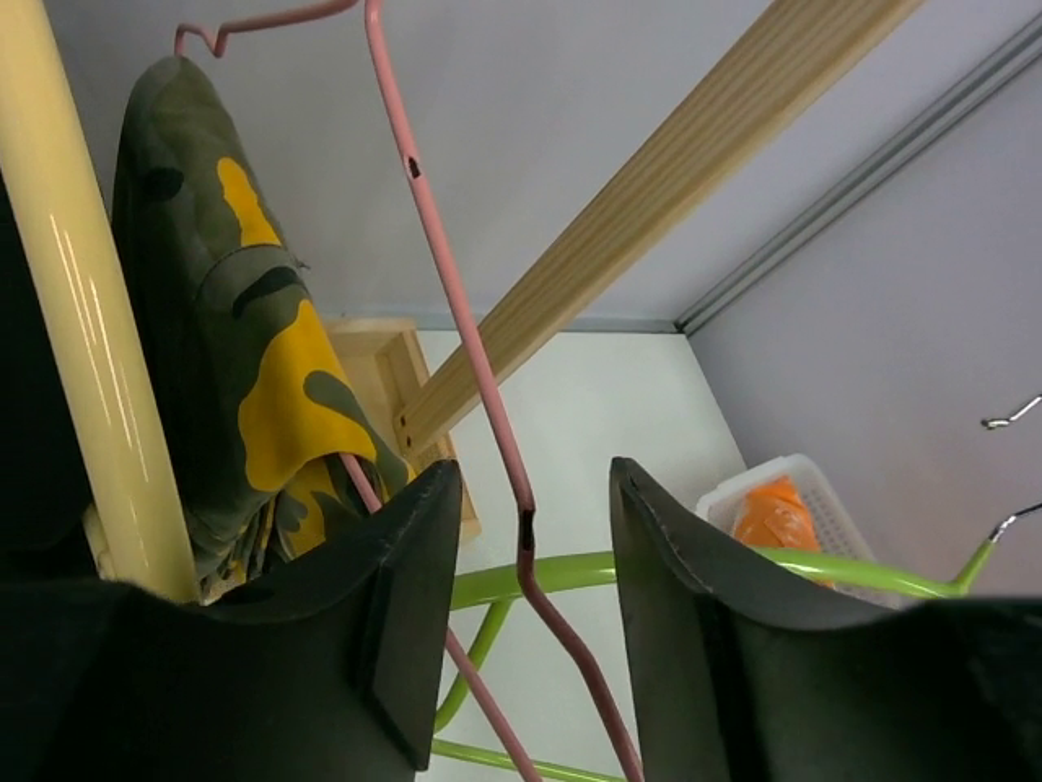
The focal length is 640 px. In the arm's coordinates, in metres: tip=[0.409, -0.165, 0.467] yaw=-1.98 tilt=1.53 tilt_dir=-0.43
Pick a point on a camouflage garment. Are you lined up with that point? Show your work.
Camouflage garment: at (258, 408)
Where the gripper would land, going straight down: (234, 737)
Offset right in the picture ≈ -0.061 m, ignoring height (the point only appears right of the landing spot because of the viewpoint)
Offset up in the picture ≈ 0.054 m
Picture right, in the arm's axes = (cos(yaw), sin(yaw)) = (cos(-1.98), sin(-1.98)) = (-0.398, -0.917)
Picture up, in the arm's axes = (-sin(yaw), cos(yaw)) = (0.917, -0.398)
Move = offset right × picture right + offset up × picture up = -0.061 × (-0.398, -0.917) + 0.054 × (0.917, -0.398) = (0.074, 0.034) m
Target = tip + move = (0.409, -0.165) + (0.074, 0.034) = (0.483, -0.131) m
Length of the move = √(0.074² + 0.034²) = 0.081 m
Lined up (within 0.02 m)? 0.081 ≥ 0.02, so no
